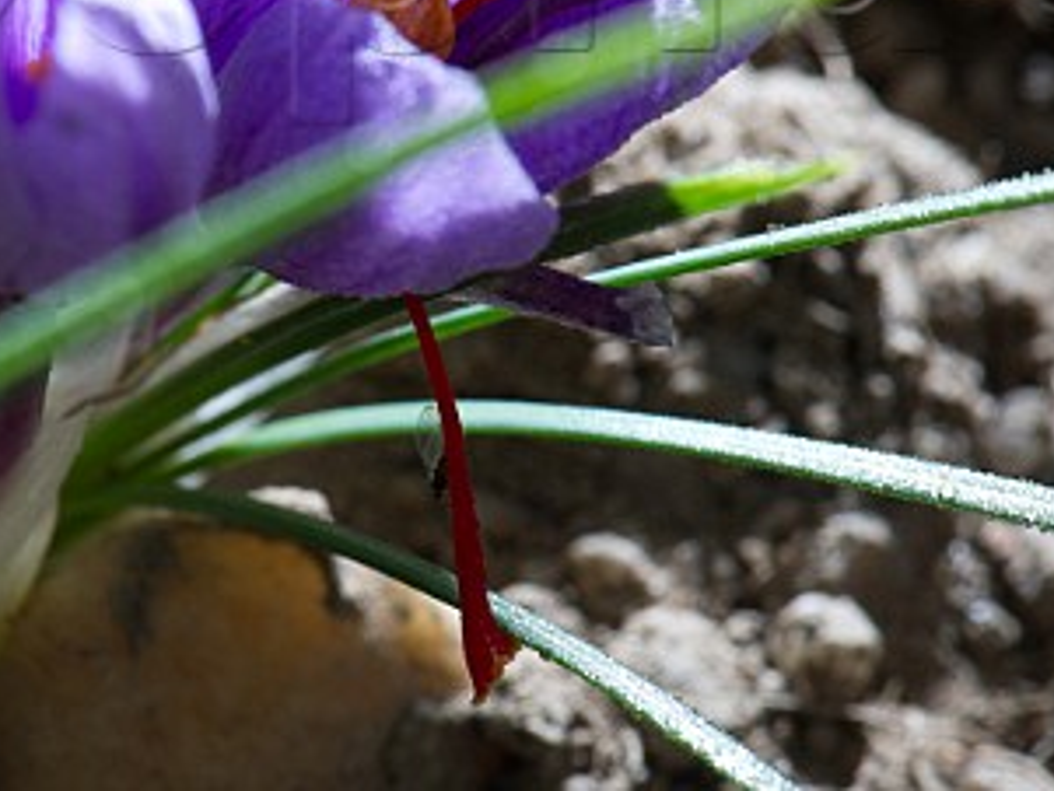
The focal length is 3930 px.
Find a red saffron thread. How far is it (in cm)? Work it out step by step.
Pixel: (463, 523)
Edge pixels: (418, 295), (491, 687)
Size in pixels = √((491 − 418)² + (687 − 295)²) = 399 px
Actual size ≈ 2.3 cm
Distance from the camera = focal length × actual size ÷ size in pixels = 3930 × 2.3 ÷ 399 = 22.7 cm
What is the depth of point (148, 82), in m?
0.198
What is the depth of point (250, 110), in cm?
21.2
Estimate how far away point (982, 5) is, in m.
0.346
